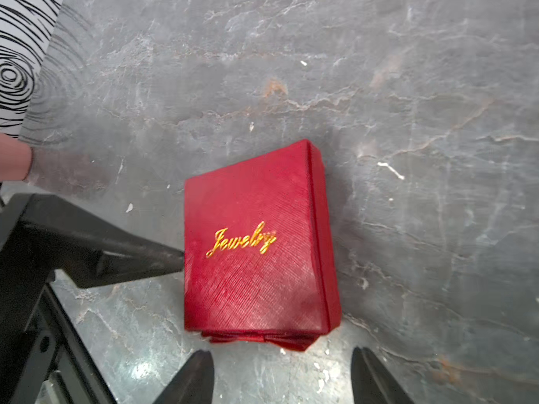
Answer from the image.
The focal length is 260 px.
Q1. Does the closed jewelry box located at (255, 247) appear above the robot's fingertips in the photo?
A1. Yes.

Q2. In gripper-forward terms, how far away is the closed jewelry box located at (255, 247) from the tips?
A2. Approx. 4.7 centimetres.

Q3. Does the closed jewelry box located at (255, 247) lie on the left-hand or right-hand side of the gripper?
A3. That's left.

